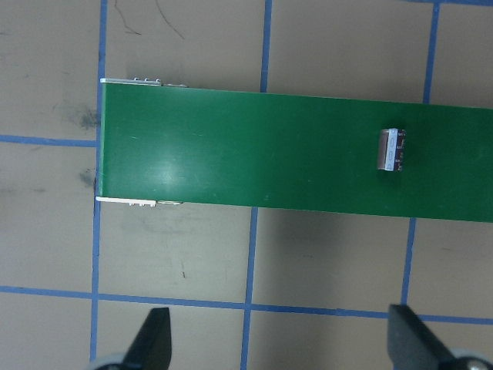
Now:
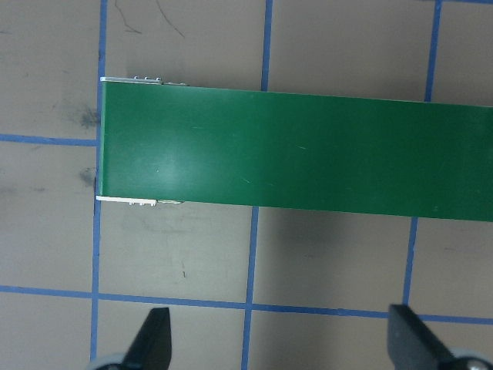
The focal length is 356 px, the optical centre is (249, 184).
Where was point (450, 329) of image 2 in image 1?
[448, 329]
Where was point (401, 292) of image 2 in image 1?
[400, 292]
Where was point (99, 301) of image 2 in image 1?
[99, 301]
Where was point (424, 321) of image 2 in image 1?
[424, 322]
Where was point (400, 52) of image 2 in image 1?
[398, 53]
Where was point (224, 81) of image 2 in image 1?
[223, 82]
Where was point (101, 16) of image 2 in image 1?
[101, 17]
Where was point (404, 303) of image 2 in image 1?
[403, 303]
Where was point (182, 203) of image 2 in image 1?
[181, 203]
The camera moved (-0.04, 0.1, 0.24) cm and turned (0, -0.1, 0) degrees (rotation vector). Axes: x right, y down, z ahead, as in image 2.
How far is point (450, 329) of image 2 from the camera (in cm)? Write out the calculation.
Match in image 1: (448, 329)
Lens distortion: small
Corrected for the turn = (448, 329) rotated by (0, 0.1, 0) degrees = (449, 329)
Disparity in x = 449 - 450 = -1 px, too small to triangulate
Depth ≈ 55.0 cm
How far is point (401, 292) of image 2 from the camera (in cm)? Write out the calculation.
Match in image 1: (400, 292)
Lens distortion: small
Corrected for the turn = (400, 292) rotated by (0, 0.1, 0) degrees = (401, 292)
Disparity in x = 401 - 401 = 0 px, too small to triangulate
Depth ≈ 54.7 cm
